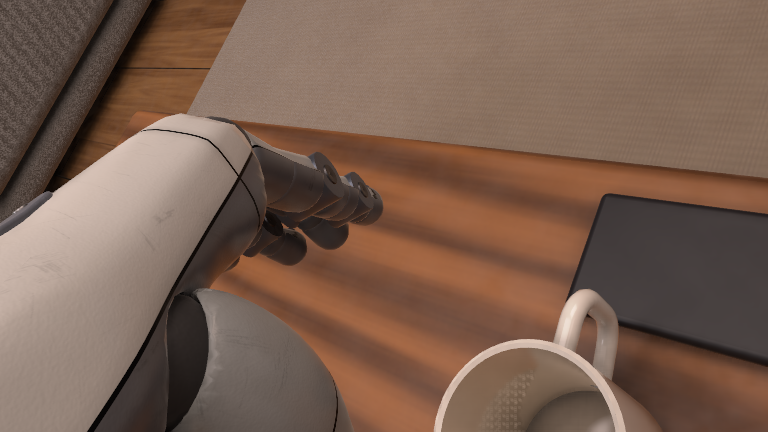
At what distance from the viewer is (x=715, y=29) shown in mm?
875

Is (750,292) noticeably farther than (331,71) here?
No

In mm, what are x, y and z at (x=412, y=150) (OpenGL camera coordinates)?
(24, 55, -519)

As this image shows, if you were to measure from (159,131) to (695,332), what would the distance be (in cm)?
29.8

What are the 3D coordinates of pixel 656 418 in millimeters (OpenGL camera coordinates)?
(144, -107, -328)

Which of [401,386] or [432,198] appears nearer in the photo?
[401,386]

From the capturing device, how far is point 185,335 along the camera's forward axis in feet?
0.308

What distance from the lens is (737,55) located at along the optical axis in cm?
84.0

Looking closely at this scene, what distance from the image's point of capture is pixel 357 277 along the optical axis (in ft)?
1.624

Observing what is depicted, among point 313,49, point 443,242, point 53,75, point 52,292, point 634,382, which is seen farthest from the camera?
point 53,75

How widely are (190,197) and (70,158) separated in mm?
2201

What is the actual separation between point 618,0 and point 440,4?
0.377 metres

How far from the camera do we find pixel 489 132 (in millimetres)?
1038

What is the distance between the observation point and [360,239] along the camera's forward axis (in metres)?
0.511

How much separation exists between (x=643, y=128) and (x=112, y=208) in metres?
0.888

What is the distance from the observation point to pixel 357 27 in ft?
4.564

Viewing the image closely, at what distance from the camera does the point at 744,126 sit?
794mm

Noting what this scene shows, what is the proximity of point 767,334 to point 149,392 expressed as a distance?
315mm

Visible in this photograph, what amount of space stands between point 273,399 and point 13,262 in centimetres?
4.2

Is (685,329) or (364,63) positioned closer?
(685,329)

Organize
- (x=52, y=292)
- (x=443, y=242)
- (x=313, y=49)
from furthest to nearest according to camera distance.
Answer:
(x=313, y=49), (x=443, y=242), (x=52, y=292)

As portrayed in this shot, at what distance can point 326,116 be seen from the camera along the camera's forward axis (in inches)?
51.99

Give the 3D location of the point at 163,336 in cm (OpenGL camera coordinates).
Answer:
(-3.2, -1.7, -8.9)
